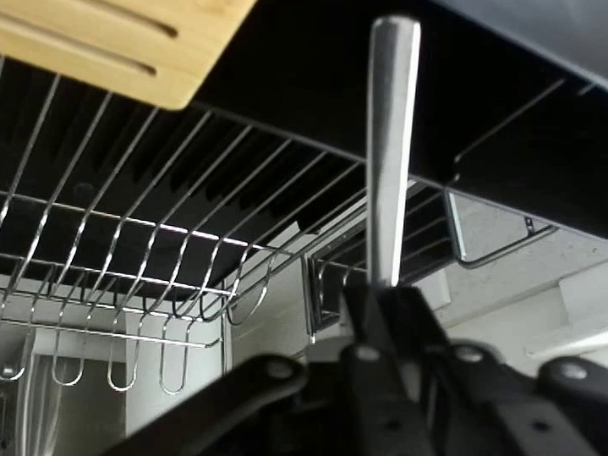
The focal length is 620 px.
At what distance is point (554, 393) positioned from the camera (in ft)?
0.383

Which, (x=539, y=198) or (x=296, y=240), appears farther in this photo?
(x=296, y=240)

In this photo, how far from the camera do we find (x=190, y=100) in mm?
165

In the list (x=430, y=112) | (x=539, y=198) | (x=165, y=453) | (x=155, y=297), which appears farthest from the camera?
(x=155, y=297)

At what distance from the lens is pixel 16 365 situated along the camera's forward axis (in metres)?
0.853

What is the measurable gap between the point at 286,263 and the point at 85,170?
18.4 cm

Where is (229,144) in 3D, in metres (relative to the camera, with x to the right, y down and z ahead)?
(-0.042, -0.047, 0.348)

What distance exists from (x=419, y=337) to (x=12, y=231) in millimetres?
360

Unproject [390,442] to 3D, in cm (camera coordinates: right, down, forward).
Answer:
(1.3, 3.2, 9.2)

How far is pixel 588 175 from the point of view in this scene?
225 millimetres

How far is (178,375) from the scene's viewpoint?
0.595 m

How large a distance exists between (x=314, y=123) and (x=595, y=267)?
0.407 meters

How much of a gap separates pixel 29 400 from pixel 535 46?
0.819 m

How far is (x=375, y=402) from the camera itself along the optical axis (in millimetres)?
103

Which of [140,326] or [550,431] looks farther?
[140,326]

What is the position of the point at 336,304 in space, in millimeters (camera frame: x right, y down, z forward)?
(26, 61, 490)

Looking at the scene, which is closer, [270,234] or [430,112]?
[430,112]

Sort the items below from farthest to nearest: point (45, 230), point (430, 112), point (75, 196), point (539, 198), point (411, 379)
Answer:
1. point (45, 230)
2. point (75, 196)
3. point (539, 198)
4. point (430, 112)
5. point (411, 379)

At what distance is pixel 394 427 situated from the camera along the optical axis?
9.6cm

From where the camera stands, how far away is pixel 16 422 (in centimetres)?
80.7

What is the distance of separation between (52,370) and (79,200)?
0.526 metres

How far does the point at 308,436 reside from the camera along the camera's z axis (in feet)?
0.397

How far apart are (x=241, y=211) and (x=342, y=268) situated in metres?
0.119
